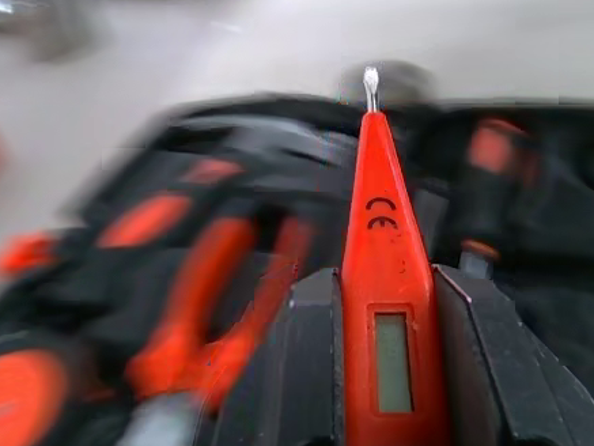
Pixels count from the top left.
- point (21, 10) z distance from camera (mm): 487
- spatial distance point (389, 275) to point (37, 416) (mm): 145
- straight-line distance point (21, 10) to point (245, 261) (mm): 387
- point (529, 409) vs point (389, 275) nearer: point (529, 409)
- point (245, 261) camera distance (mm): 230
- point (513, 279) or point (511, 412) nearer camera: point (511, 412)
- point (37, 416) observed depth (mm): 178
